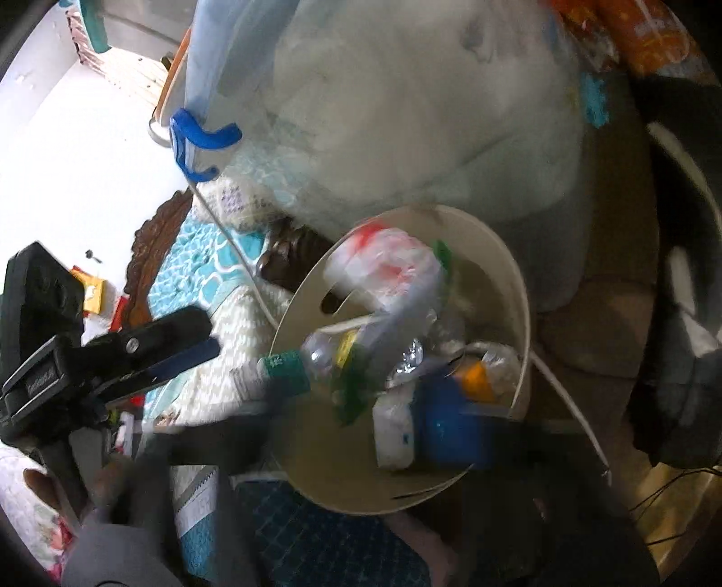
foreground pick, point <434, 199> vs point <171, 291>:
Point <434, 199>
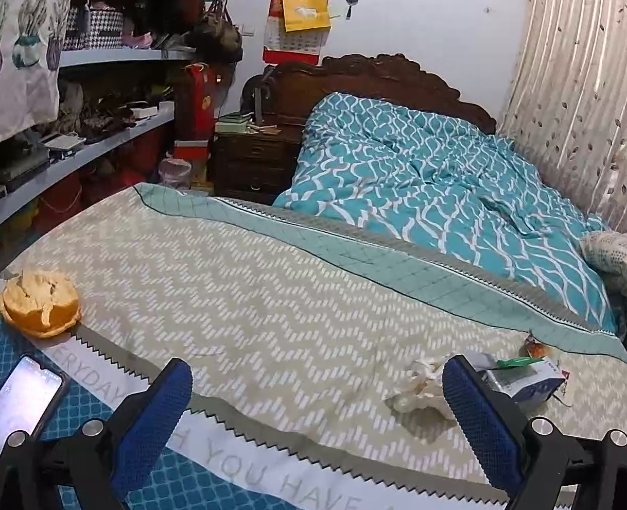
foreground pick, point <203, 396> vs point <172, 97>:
Point <203, 396>
